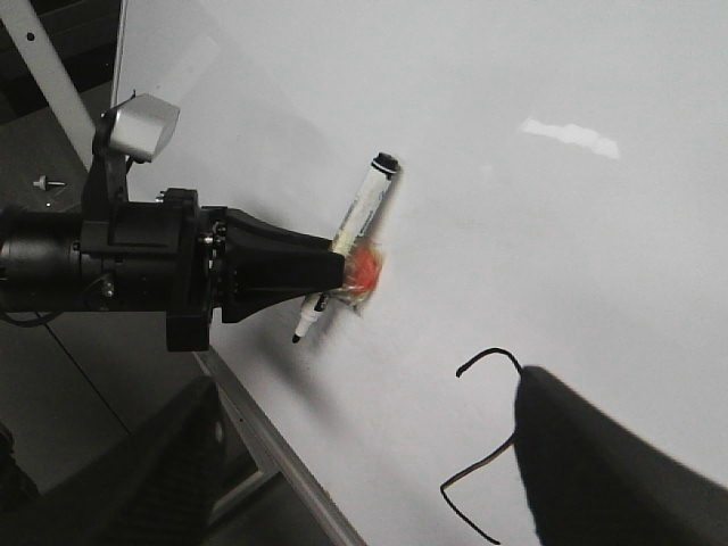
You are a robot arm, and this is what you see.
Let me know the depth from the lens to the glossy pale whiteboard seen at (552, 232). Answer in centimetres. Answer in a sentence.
The range from the camera to the glossy pale whiteboard seen at (552, 232) is 25.6 centimetres.
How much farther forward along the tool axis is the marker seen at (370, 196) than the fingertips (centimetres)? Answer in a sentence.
Along the gripper's pointing direction, the marker seen at (370, 196) lies ahead of the fingertips by 22.1 centimetres.
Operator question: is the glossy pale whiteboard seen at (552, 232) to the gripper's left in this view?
No.
